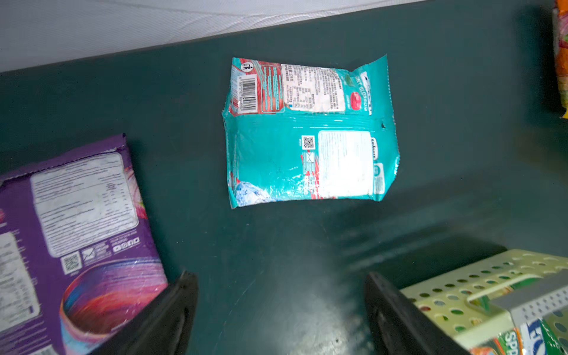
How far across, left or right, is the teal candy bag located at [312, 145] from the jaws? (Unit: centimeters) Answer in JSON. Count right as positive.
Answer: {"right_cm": 2.9}
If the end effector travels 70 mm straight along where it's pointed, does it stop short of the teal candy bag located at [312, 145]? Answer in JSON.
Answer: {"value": true}
